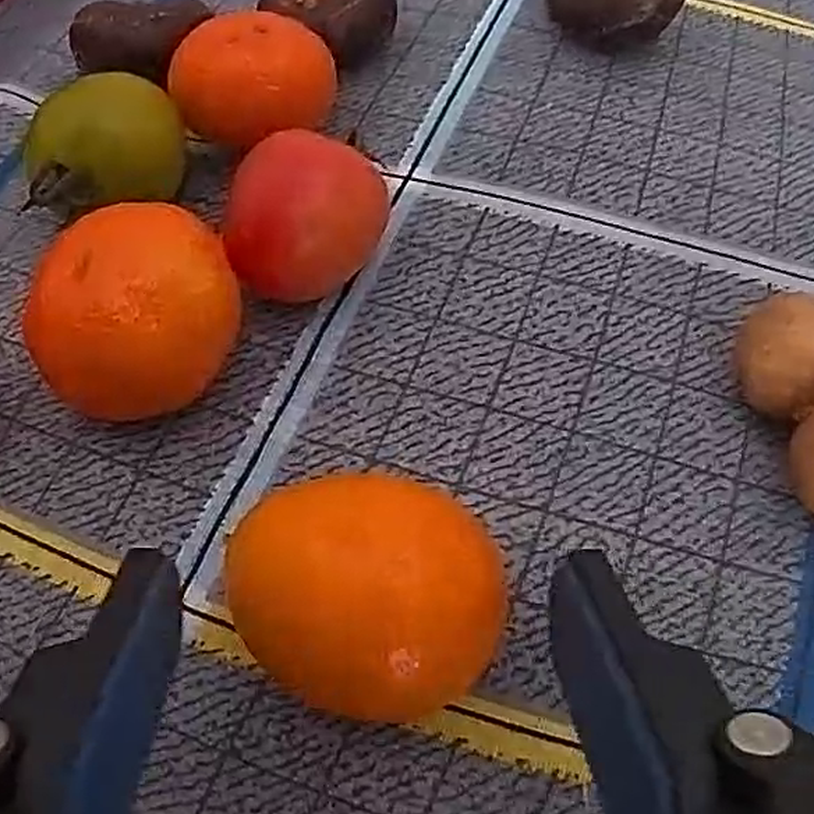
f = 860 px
From where the picture was taken, the lone orange is about 10.7cm away.
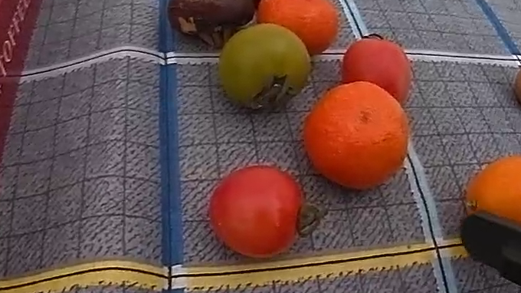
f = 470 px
From where the picture was taken, the green fruit is about 17.9cm away.
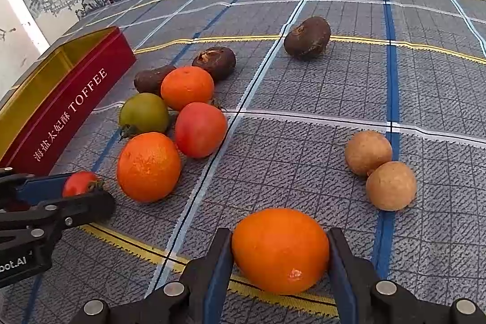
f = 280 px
From where the picture was taken, the mandarin is about 9.7cm away.
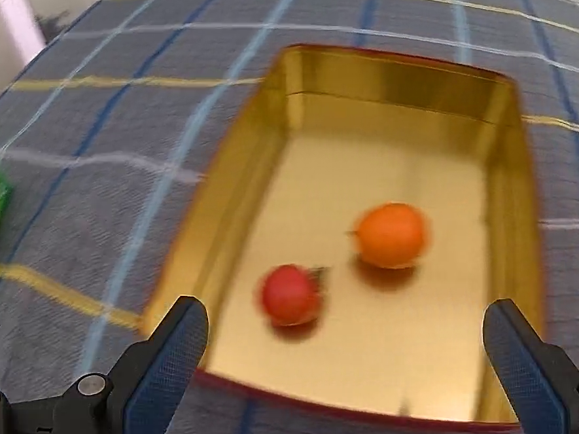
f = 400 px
From where the picture was taken, the tomato is about 18.7cm away.
